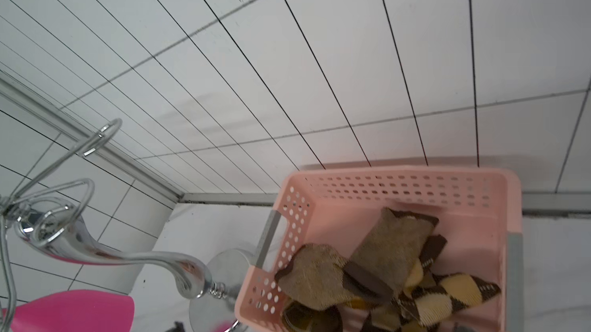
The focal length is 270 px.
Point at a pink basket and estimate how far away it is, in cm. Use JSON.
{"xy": [331, 204], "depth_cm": 45.1}
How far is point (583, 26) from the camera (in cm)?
18.2
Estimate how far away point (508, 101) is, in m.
0.242
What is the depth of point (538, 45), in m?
0.200
